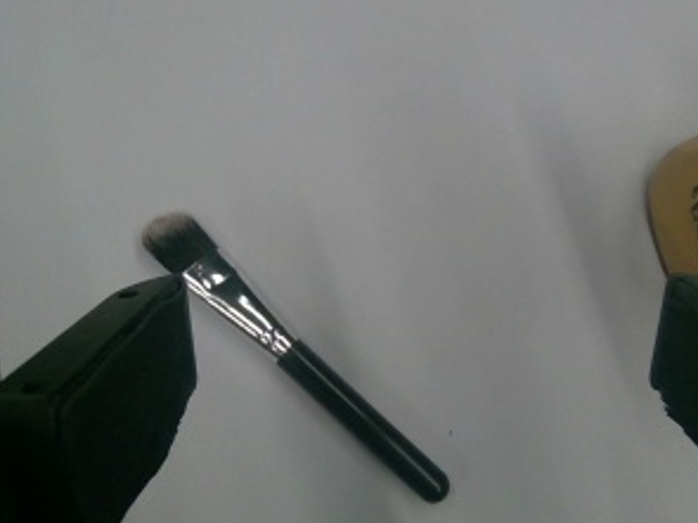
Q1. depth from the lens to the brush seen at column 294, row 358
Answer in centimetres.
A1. about 18.4 centimetres

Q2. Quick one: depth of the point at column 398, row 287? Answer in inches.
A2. about 7.8 inches

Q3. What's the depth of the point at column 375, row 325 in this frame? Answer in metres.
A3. about 0.194 metres

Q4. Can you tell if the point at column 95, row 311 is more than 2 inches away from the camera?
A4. yes

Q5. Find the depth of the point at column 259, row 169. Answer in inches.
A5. about 8.0 inches

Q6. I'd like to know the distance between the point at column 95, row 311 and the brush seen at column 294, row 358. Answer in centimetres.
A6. about 10.8 centimetres

